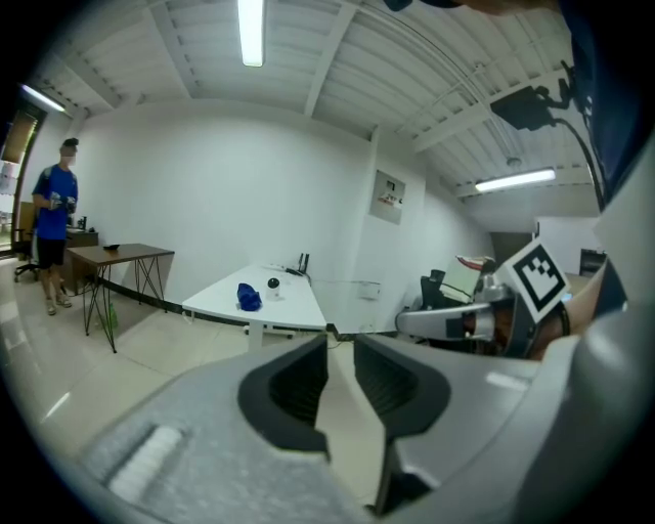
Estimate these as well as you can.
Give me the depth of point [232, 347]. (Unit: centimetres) Estimated at 112.5 centimetres.
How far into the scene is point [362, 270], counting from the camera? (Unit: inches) Approximately 65.6 inches.
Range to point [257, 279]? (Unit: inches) About 39.4 inches from the camera.
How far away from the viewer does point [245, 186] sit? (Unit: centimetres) 139.8 centimetres.
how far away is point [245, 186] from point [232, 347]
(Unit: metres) ~1.575 metres
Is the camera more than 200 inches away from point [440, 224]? No
